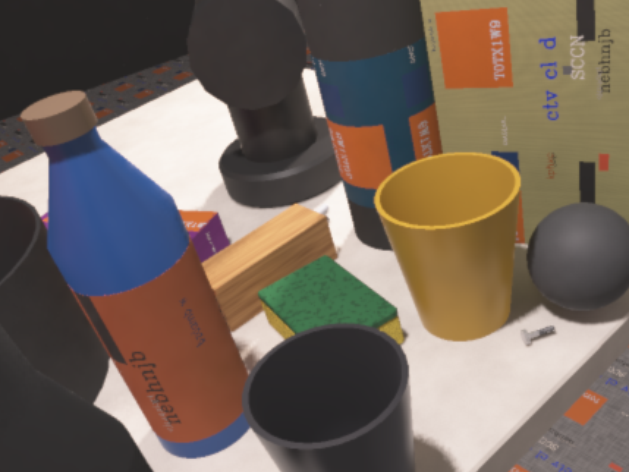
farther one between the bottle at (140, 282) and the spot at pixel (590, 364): The spot at pixel (590, 364).
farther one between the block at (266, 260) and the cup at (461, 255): The block.
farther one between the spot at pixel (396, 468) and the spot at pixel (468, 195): The spot at pixel (468, 195).
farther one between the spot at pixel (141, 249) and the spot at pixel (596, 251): The spot at pixel (596, 251).
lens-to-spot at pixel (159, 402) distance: 0.387 meters.
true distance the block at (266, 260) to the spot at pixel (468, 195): 0.153 meters.
